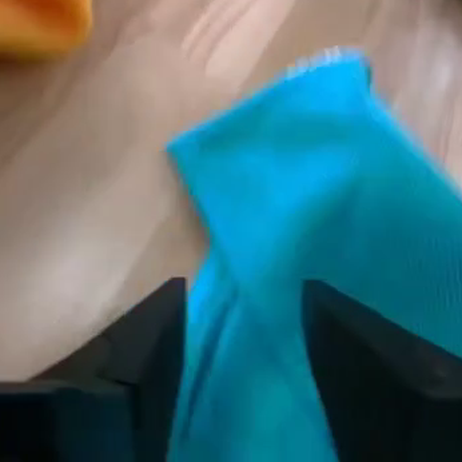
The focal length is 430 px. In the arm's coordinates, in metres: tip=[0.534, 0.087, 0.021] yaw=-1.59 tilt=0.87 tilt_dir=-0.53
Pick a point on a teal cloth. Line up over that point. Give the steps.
Teal cloth: at (249, 369)
Going straight down, the gripper lands at: (197, 318)
Offset right in the image ~ 0.018 m
Offset up in the image ~ -0.015 m
Image right, in the arm's axes = (cos(yaw), sin(yaw)) = (cos(-1.59), sin(-1.59)) = (-0.019, -1.000)
Image up, in the arm's axes = (-sin(yaw), cos(yaw)) = (1.000, -0.019)
Move = offset right * image right + offset up * image up = 0.018 * (-0.019, -1.000) + (-0.015) * (1.000, -0.019) = (-0.015, -0.018) m
Target = tip + move = (0.534, 0.087) + (-0.015, -0.018) = (0.519, 0.069) m
Distance to move = sqrt((-0.015)**2 + (-0.018)**2) = 0.023 m
Lined up already (within 0.02 m)? 0.023 >= 0.02, so no
